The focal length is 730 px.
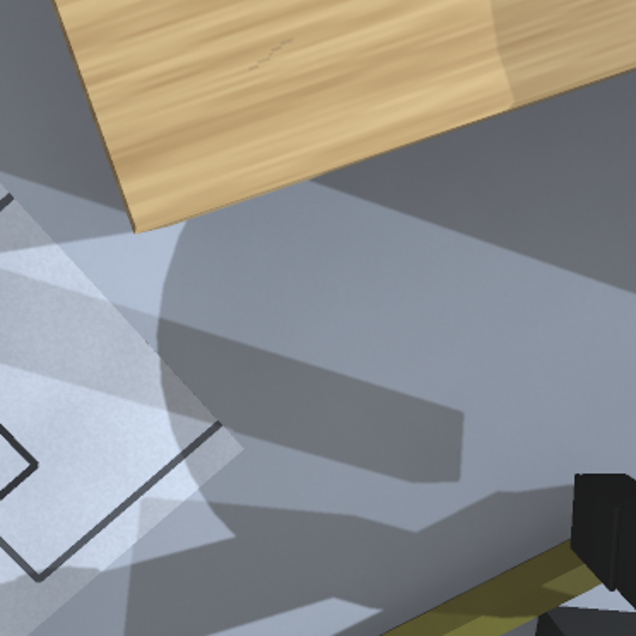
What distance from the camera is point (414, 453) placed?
0.136 metres

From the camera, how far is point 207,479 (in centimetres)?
13.2

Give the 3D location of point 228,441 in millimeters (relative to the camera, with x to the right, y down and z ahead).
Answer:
(-16, 22, 132)

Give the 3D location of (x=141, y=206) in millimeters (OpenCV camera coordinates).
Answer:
(-20, -13, 82)

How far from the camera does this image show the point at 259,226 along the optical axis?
127 mm

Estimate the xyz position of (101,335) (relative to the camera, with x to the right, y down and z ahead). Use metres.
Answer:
(-0.038, 0.003, 0.127)

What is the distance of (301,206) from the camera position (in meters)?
0.128

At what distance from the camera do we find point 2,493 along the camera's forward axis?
0.422 feet

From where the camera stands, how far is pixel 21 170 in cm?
12.1

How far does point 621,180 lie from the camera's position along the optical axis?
133 mm

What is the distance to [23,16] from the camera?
0.118 meters

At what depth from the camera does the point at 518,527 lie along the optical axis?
14.1cm
